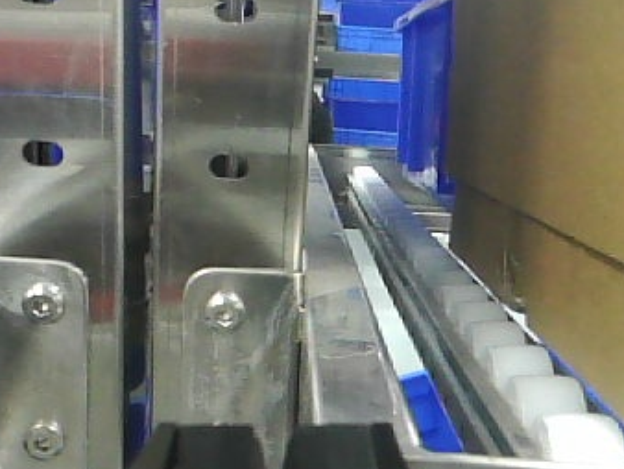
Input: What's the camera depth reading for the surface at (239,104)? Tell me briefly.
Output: Estimated at 27.3 centimeters.
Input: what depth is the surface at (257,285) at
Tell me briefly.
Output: Roughly 28.9 centimeters from the viewpoint.
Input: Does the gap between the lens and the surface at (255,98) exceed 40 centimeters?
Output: No.
